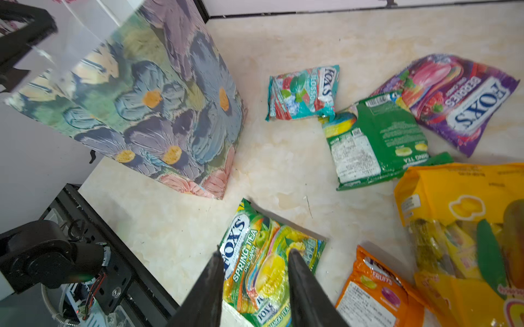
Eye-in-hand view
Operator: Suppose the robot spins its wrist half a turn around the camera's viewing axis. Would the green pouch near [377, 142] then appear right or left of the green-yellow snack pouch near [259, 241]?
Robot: left
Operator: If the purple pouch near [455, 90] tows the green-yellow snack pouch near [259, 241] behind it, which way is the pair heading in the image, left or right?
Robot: right
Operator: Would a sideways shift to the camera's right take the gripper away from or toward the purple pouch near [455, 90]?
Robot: toward
